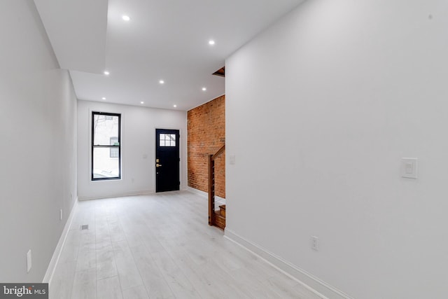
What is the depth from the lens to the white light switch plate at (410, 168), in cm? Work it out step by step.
Edge pixels: (409, 157), (409, 178)
Real span across the line of sight ≈ 14.1 cm
Apparent span = 178 - 157 = 21 px
Focal length ≈ 210 px
Distance = focal length * real span / apparent span = 210 * 14.1 / 21 = 141.0 cm
